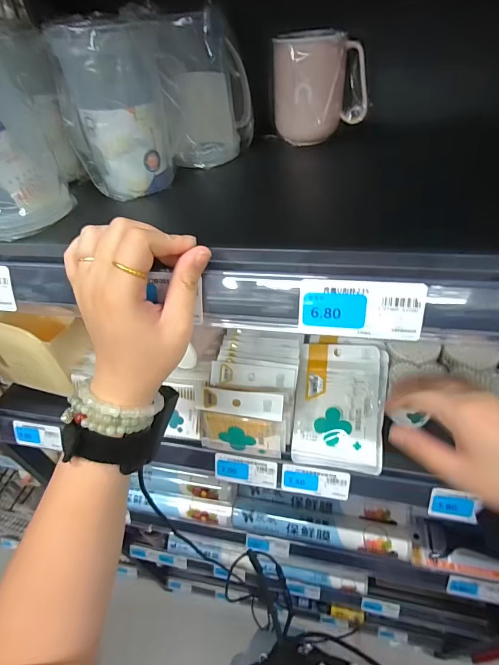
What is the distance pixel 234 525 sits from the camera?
24.42 inches

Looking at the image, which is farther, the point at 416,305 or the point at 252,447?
the point at 252,447

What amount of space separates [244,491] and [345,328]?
0.510 m

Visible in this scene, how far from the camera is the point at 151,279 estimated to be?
0.860ft

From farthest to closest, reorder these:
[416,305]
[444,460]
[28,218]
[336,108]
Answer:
[336,108]
[28,218]
[444,460]
[416,305]

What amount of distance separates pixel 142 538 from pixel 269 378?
2.218 ft

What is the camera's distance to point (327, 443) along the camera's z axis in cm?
41.9

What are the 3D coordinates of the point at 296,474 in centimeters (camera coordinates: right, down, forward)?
(5.8, 17.3, 42.9)

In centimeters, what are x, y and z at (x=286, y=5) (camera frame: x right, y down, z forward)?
(4.7, -41.0, 44.0)

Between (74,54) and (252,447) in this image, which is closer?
(74,54)

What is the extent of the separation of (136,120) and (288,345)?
293 millimetres

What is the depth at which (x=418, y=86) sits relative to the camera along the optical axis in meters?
0.429

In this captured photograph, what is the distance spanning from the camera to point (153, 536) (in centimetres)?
84.9

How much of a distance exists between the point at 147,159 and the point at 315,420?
0.341 meters

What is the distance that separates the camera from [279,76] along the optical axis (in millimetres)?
392

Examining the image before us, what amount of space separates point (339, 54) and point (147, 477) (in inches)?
26.59

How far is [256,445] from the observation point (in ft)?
1.380

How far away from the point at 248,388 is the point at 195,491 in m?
0.293

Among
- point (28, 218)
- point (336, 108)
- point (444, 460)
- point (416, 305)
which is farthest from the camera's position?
point (336, 108)

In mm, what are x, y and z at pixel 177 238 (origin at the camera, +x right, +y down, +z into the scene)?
(-48, -63, 235)

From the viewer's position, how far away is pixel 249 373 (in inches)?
16.91

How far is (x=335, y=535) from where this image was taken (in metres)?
0.590

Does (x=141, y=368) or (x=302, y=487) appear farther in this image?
(x=302, y=487)
